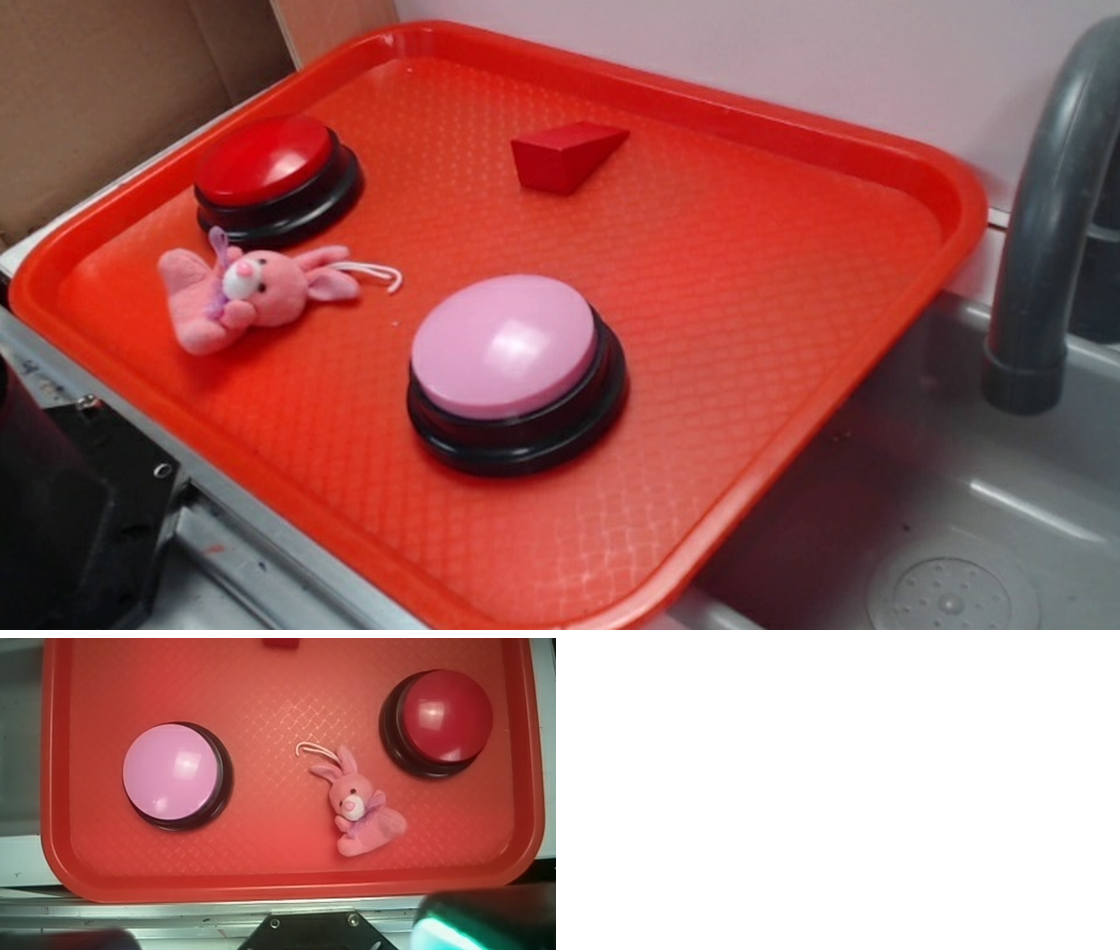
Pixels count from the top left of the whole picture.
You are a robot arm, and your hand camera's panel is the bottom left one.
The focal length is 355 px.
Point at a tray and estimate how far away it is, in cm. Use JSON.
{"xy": [98, 872], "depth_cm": 29.0}
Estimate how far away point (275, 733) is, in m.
0.30
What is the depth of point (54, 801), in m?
0.28
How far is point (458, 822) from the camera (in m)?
0.30
